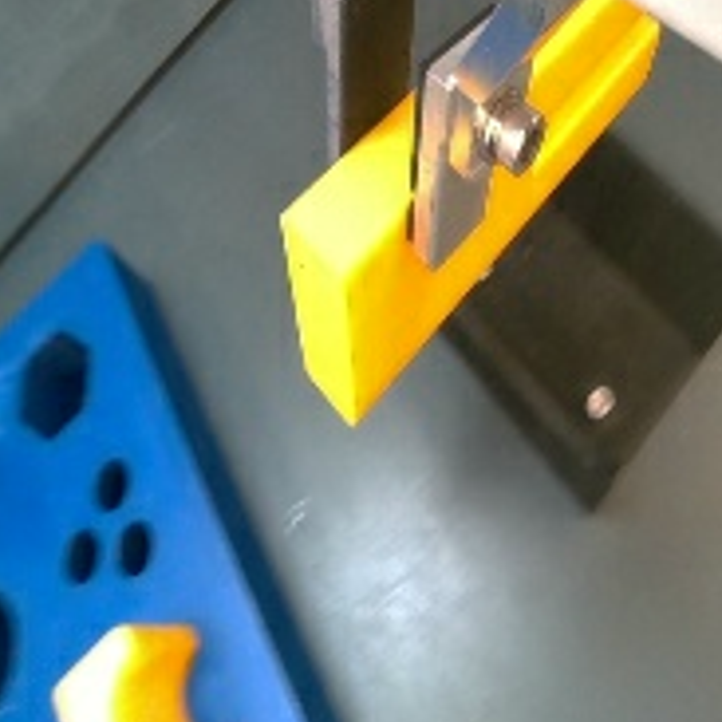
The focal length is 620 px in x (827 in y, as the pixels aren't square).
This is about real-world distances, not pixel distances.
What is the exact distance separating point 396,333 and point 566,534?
164mm

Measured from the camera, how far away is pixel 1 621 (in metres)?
0.323

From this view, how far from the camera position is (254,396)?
337mm

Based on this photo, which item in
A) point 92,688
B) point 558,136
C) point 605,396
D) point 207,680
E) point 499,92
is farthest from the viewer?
point 605,396

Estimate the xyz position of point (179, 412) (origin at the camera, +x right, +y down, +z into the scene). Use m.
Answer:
(-0.087, 0.018, 0.298)

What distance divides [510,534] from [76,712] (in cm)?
18.7

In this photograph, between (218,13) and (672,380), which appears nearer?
(672,380)

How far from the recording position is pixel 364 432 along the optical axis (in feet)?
1.048

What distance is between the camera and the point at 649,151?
1.047ft

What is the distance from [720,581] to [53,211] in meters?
0.406

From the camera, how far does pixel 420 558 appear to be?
0.300 metres

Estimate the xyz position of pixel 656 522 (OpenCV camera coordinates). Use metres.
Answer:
(0.133, 0.054, 0.280)

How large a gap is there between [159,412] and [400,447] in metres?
0.117

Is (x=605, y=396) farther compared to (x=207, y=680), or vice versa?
(x=605, y=396)

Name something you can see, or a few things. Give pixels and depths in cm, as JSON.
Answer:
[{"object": "fixture", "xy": [621, 337], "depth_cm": 29.4}]

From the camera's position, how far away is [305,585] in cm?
30.9

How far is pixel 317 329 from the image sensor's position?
0.519ft

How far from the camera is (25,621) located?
0.283 m
